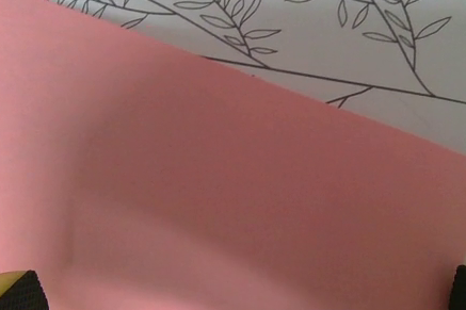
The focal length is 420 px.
You're looking through the wrist camera. How would you move to aim straight at the paper at (219, 237)? (in mm) No need to be exact. Just the number. Positive means left and down.
(+7, -5)

How far away along the pointing direction is the paper at (219, 237) from the gripper fingertips? (in mm) No need to be exact. Just the number.
12

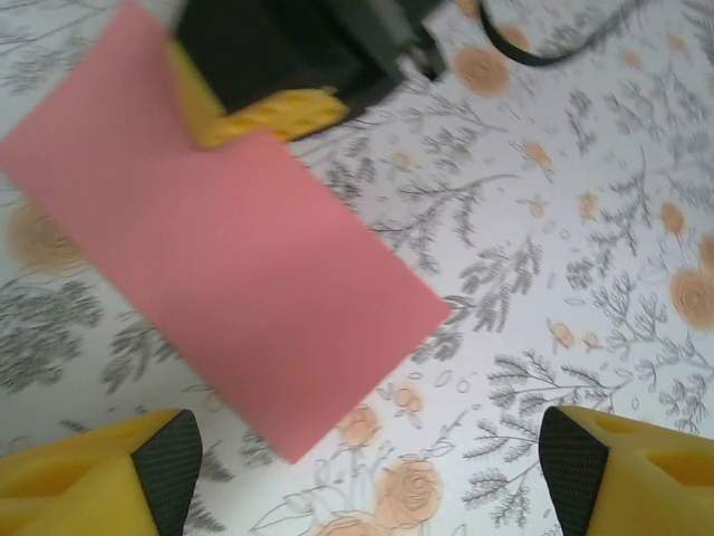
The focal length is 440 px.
How far away along the pointing direction is the sheet at (240, 285) from the gripper fingertips? (in mm) No need to be exact. Just the number.
108

